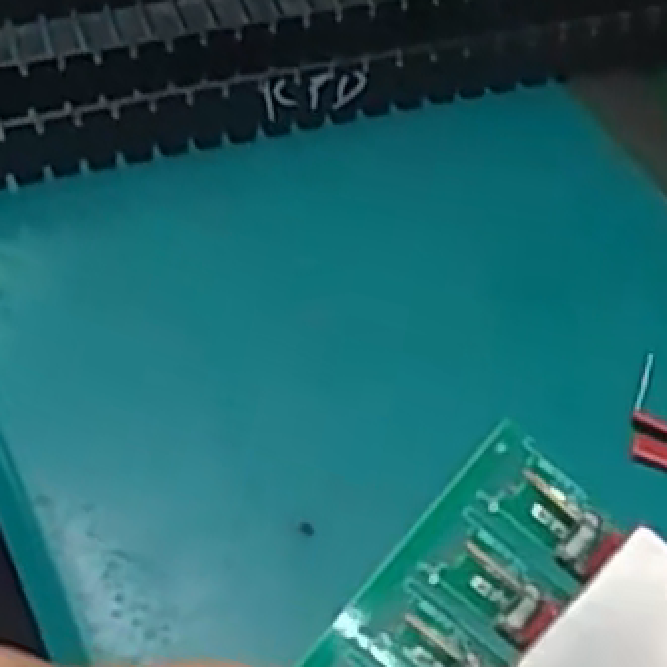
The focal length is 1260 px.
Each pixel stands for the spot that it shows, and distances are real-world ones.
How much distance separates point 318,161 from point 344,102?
0.028 m

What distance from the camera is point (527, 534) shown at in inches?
9.15

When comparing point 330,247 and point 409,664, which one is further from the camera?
point 330,247

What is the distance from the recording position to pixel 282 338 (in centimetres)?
52.1

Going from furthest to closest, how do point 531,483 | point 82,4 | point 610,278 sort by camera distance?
point 82,4 → point 610,278 → point 531,483

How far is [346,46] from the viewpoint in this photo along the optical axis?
54.5 cm

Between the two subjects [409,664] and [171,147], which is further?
[171,147]

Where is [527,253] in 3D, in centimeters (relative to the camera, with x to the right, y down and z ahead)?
(8.2, -3.4, 53.3)

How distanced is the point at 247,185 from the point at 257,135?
0.074 feet

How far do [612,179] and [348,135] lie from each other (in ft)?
0.384

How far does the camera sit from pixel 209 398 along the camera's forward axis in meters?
0.508

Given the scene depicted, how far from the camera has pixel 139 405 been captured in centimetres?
50.0

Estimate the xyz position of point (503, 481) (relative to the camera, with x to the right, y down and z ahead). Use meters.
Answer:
(0.031, 0.027, 0.231)

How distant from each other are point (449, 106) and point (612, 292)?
0.116 m

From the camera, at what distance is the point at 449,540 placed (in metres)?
0.231

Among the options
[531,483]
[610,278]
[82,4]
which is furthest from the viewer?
[82,4]

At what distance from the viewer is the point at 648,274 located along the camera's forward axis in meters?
0.520

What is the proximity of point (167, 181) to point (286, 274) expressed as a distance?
66mm

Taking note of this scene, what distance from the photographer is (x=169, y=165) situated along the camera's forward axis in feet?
1.764

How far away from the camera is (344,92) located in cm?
53.7

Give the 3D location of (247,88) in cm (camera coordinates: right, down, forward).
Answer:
(-3.6, -10.2, 52.0)

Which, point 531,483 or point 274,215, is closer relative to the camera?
point 531,483

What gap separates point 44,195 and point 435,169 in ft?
0.554
